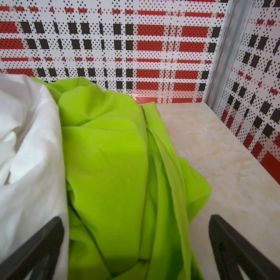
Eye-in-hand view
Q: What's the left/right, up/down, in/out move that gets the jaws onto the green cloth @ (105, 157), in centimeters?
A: Left 2.4cm / up 1.5cm / forward 4.7cm.
